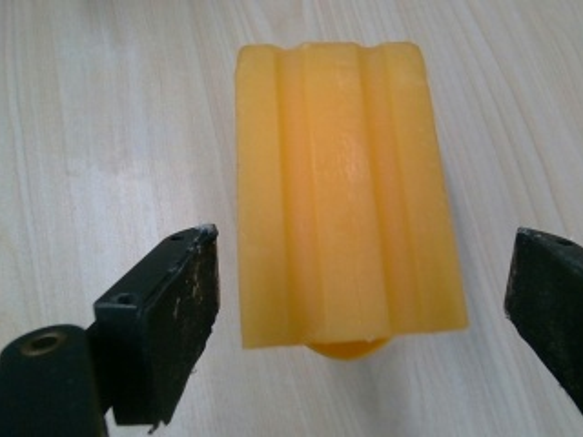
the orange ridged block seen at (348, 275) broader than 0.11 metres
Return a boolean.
false
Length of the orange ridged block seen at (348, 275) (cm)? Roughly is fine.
Approximately 12 centimetres.
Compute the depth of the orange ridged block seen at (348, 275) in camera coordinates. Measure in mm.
Depth: 124 millimetres.
